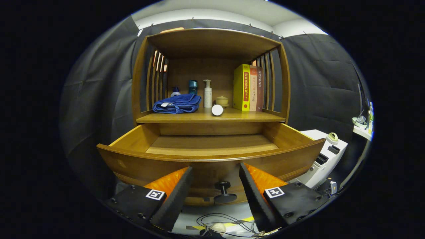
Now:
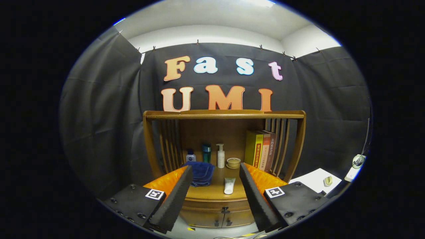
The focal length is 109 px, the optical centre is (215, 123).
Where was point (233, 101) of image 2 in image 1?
hidden
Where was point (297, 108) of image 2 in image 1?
hidden
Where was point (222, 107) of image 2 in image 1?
hidden
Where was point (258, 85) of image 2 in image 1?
hidden
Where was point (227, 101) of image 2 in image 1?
hidden
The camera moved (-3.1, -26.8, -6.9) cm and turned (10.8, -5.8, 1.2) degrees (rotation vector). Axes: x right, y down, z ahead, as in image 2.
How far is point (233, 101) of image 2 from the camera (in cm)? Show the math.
Match in image 1: hidden, so can't triangulate
Depth ≈ 107.0 cm
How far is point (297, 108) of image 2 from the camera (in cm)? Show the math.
Match in image 1: hidden, so can't triangulate
Depth ≈ 109.2 cm
